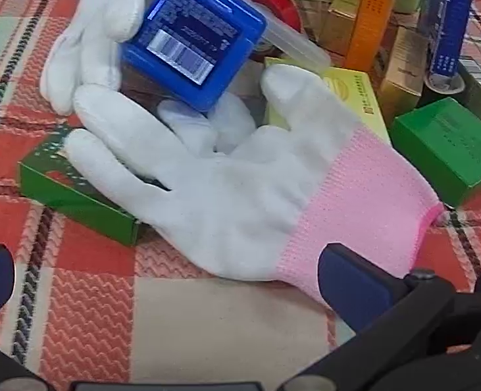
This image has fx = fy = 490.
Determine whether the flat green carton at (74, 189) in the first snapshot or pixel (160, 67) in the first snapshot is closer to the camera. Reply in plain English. I'd say the flat green carton at (74, 189) in the first snapshot.
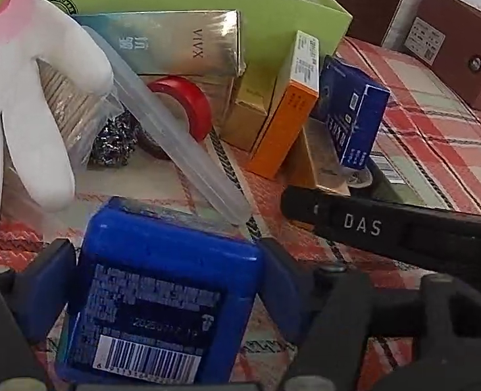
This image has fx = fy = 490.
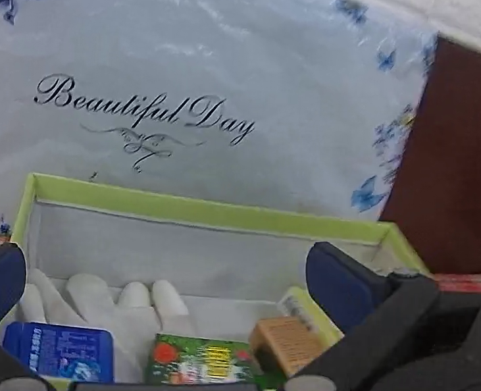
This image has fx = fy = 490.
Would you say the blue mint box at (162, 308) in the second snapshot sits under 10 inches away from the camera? yep
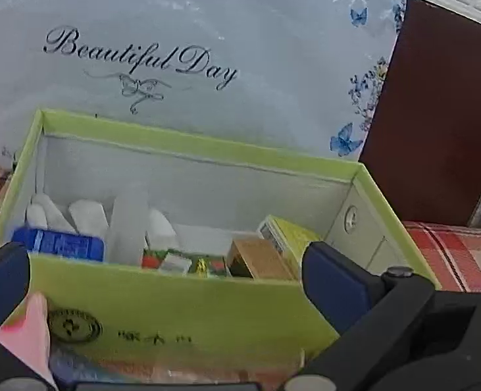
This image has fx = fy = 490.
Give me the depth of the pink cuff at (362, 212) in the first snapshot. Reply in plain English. Looks like 7.7 inches.
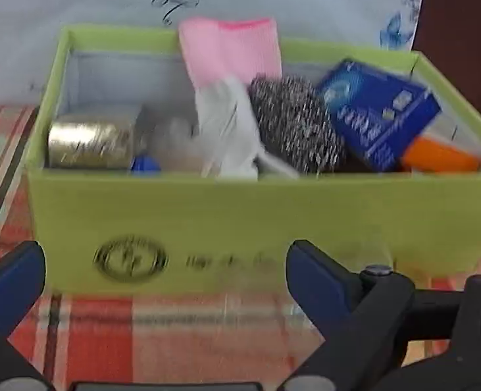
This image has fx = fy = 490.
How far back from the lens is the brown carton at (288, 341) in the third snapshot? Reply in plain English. Roughly 12.0 inches.
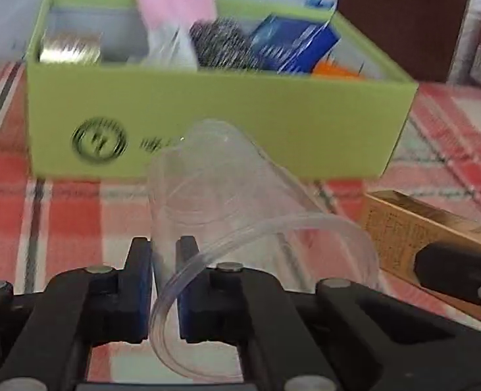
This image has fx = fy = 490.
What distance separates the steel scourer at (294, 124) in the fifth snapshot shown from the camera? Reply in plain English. It's 11.1 inches away.
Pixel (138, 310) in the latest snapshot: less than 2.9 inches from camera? nope
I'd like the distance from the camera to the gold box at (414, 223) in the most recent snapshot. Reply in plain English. 8.5 inches.
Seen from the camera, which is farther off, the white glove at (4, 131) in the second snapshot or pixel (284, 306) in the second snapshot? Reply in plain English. Looks like the white glove at (4, 131) in the second snapshot.
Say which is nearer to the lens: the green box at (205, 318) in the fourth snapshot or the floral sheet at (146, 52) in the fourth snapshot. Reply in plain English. I'd say the green box.
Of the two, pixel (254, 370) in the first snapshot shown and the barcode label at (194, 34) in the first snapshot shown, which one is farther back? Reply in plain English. The barcode label at (194, 34) in the first snapshot shown, by depth.
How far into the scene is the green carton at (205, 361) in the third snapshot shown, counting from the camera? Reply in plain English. Its depth is about 11.5 inches.
